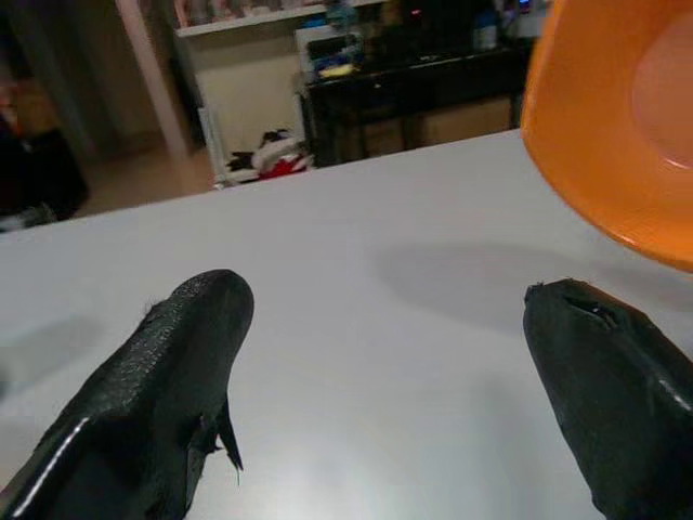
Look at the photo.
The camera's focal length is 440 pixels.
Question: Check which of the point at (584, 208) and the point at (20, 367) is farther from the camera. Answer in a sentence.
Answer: That would be the point at (20, 367).

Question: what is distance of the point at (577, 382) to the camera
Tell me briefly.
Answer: 7.9 centimeters.

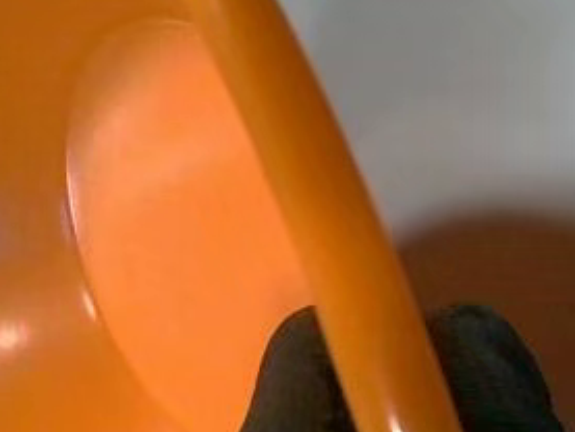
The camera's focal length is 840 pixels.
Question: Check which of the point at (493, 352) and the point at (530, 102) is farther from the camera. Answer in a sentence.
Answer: That would be the point at (530, 102).

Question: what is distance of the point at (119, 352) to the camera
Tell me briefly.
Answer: 19.3 centimeters.

